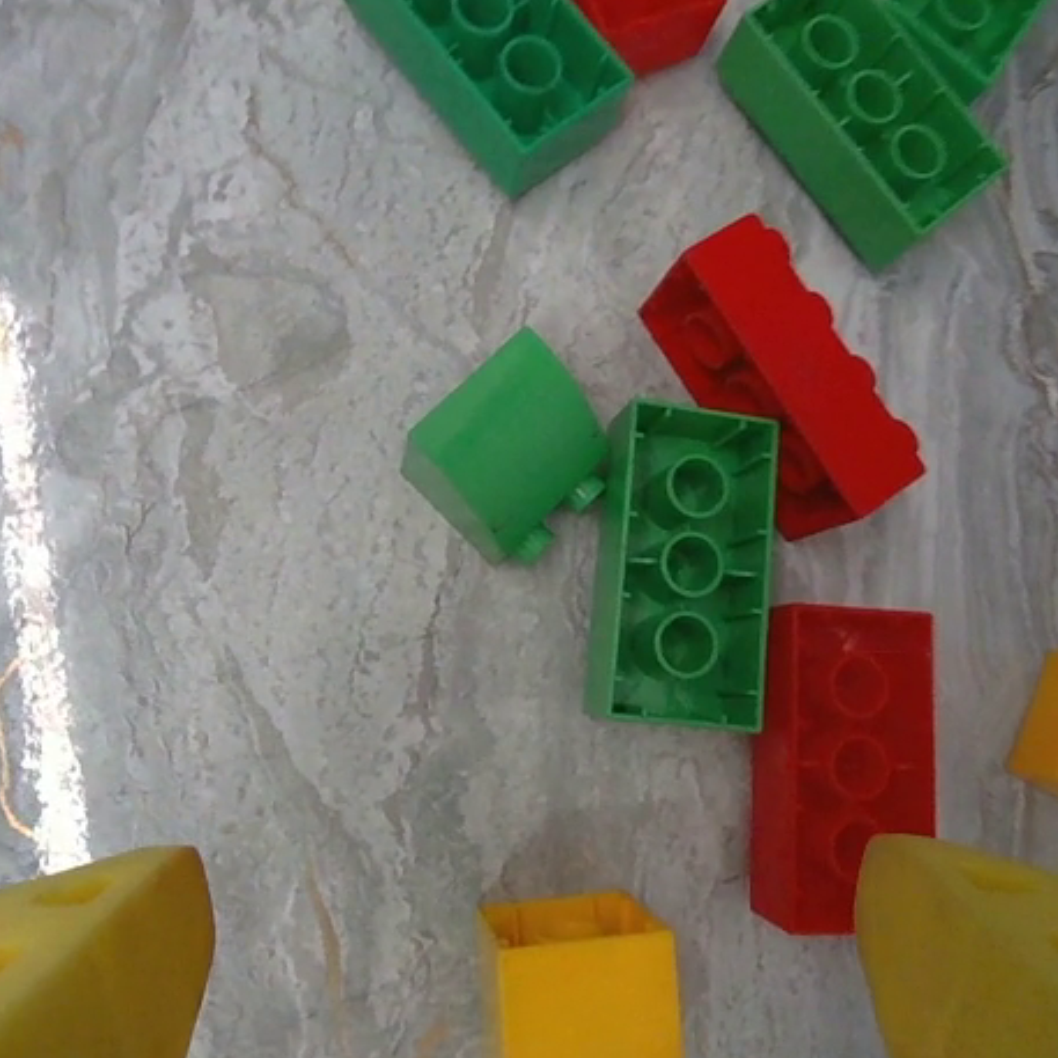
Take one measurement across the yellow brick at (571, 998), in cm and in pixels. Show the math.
Physical size ≈ 3.3 cm
Opposite edges: (489, 1004), (678, 992)
Size in the image = √((678 - 489)² + (1004 - 992)²) = 189 px
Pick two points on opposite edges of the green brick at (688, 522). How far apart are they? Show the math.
Physical size ≈ 6.4 cm
Opposite edges: (673, 720), (697, 408)
Size in the image = √((697 - 673)² + (720 - 408)²) = 313 px
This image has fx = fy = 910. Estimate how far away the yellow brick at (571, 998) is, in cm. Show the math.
Distance from the camera = focal length × physical size / size in the image = 910 × 3.3 / 189 = 15.9 cm
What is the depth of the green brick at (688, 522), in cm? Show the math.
Distance from the camera = focal length × physical size / size in the image = 910 × 6.4 / 313 = 18.6 cm
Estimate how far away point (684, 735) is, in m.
0.197
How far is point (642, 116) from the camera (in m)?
0.217
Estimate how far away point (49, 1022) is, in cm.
6.5
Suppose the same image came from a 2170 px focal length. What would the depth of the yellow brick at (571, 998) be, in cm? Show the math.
Distance from the camera = focal length × physical size / size in the image = 2170 × 3.3 / 189 = 37.9 cm
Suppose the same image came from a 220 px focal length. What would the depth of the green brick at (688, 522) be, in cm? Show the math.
Distance from the camera = focal length × physical size / size in the image = 220 × 6.4 / 313 = 4.5 cm
